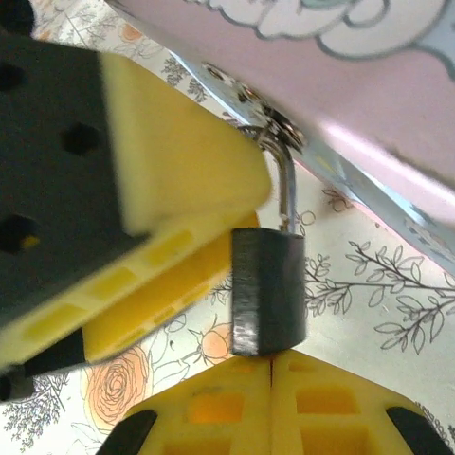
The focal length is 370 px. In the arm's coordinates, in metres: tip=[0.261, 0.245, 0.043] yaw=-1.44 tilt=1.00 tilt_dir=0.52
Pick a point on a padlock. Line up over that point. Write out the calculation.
Padlock: pixel (268, 256)
Spot straight below the gripper: (270, 368)
Offset right in the image ≈ 0.010 m
Offset up in the image ≈ 0.022 m
Image right, in the arm's axes = (cos(yaw), sin(yaw)) = (cos(-1.44), sin(-1.44)) = (0.130, -0.991)
Image up, in the arm's axes = (-sin(yaw), cos(yaw)) = (0.991, 0.130)
Move = offset right × image right + offset up × image up = 0.010 × (0.130, -0.991) + 0.022 × (0.991, 0.130) = (0.023, -0.007) m
Target = tip + move = (0.261, 0.245) + (0.023, -0.007) = (0.284, 0.238) m
Distance to move = √(0.023² + (-0.007)²) = 0.024 m
Lined up to begin with (within 0.02 m)? 0.024 ≥ 0.02, so no
